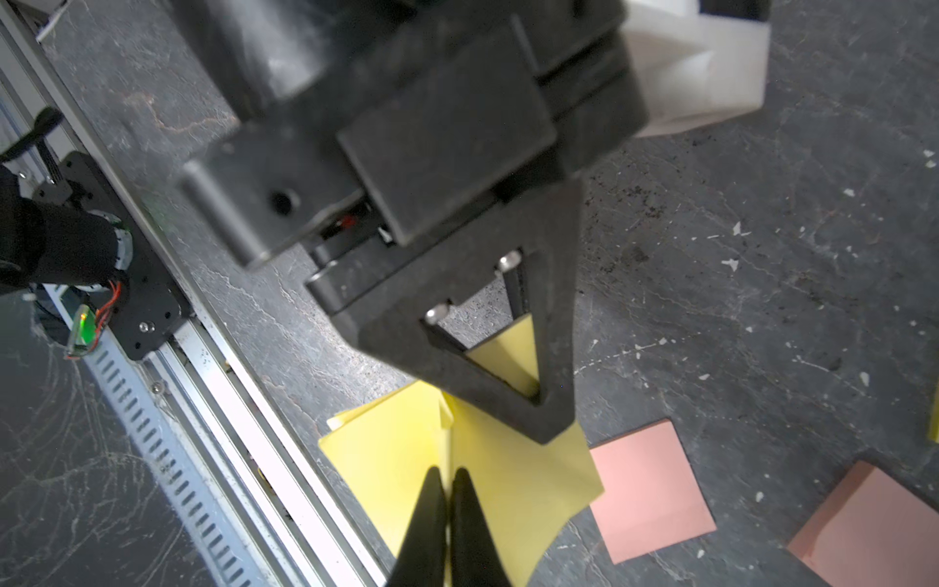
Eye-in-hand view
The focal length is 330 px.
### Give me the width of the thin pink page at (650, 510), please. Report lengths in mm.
78

